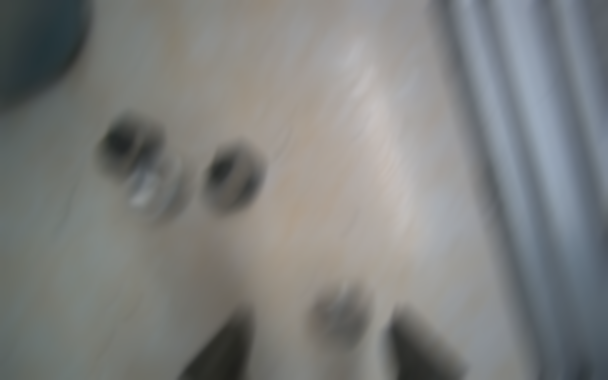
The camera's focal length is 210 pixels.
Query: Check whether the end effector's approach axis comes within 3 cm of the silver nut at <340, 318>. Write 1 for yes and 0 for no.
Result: 1
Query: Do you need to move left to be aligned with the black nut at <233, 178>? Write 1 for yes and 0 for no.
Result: 1
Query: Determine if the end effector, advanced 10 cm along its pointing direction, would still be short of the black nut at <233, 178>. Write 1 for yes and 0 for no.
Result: 0
